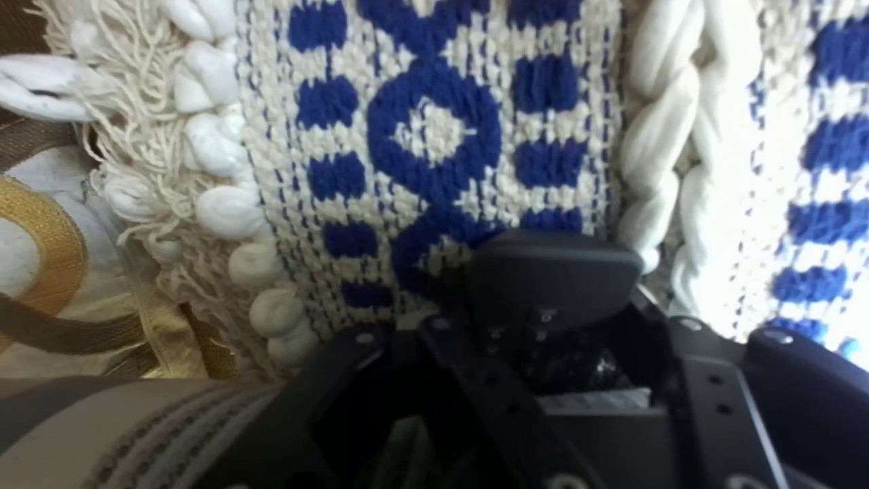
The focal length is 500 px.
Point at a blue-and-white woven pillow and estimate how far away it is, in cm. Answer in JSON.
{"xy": [434, 130], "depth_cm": 14.6}
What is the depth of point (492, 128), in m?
0.141
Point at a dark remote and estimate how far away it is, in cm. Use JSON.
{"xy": [557, 272], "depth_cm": 13.5}
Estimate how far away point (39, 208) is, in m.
0.276
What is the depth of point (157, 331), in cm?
35.3
